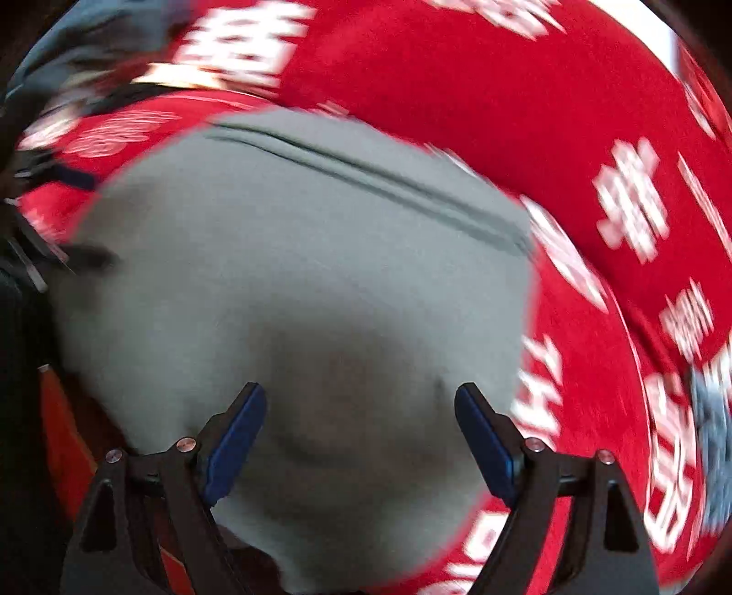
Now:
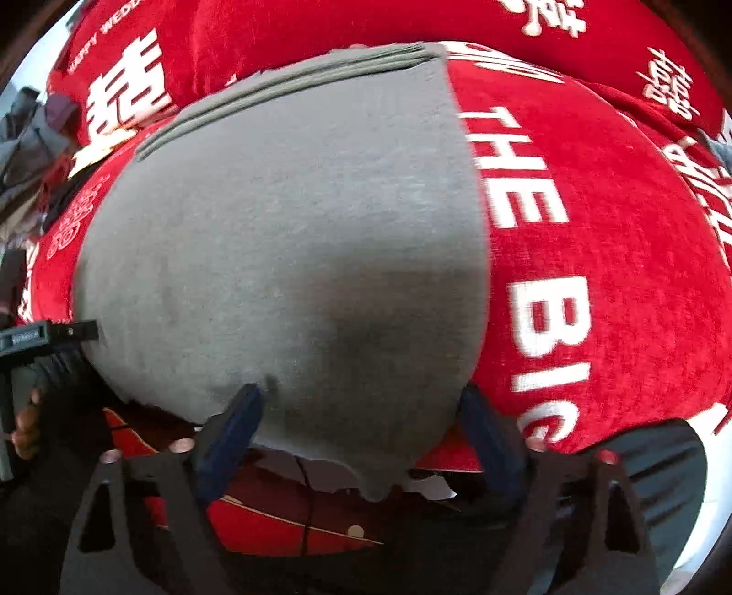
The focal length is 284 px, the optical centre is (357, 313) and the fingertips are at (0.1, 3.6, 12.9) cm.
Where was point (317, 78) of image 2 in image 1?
[426, 204]
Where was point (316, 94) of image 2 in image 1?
[416, 220]
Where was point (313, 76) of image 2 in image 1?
[423, 198]
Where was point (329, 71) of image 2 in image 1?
[440, 203]
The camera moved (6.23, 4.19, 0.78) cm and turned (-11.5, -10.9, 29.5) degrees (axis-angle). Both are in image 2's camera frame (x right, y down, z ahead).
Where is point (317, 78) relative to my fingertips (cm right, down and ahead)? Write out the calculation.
Match in image 1: (426, 204)
Lens distortion: too large to triangulate
Depth ≈ 17.9 cm
Right of the camera ≈ -3.4 cm
Down from the camera ≈ -20.1 cm
Offset = (right, down, depth) − fingertips = (-3.4, -20.1, 17.9) − (0.1, 3.6, 12.9) = (-3.5, -23.7, 5.0) cm
Would closing now pinch that exact spot? no
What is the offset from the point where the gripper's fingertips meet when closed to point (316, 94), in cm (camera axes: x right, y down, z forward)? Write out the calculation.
Match in image 1: (416, 220)
Lens distortion: too large to triangulate
Depth ≈ 16.9 cm
Right of the camera ≈ -3.2 cm
Down from the camera ≈ -16.9 cm
Offset = (right, down, depth) − fingertips = (-3.2, -16.9, 16.9) − (0.1, 3.6, 12.9) = (-3.3, -20.5, 4.0) cm
Would closing now pinch that exact spot? no
